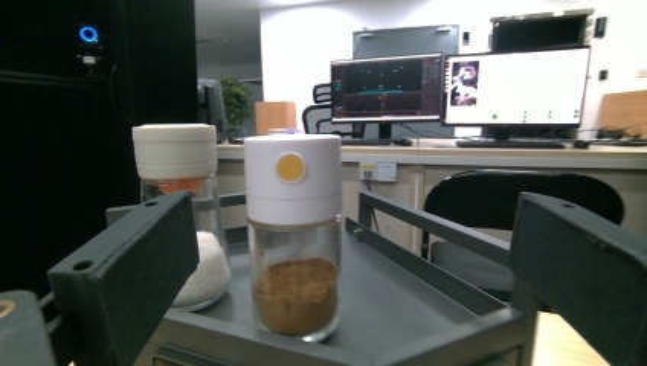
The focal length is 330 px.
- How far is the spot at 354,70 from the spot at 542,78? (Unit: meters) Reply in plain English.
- A string stretched from the spot at 354,70 to the spot at 542,78 would measure 0.97 metres.
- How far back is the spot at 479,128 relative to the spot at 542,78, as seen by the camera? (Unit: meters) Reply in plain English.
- Along the optical axis, the spot at 479,128 is offset behind the spot at 542,78 by 0.32 metres.
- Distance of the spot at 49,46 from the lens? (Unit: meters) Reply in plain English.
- The range from the camera to the spot at 49,46 is 1.24 metres.
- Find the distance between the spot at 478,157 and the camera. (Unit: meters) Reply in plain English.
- The spot at 478,157 lies at roughly 1.47 metres from the camera.
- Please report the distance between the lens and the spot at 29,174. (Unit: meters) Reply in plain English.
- The distance between the camera and the spot at 29,174 comes out to 1.18 metres.
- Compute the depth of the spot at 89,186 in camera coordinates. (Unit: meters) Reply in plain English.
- Along the camera's viewing axis, the spot at 89,186 is 1.39 metres out.
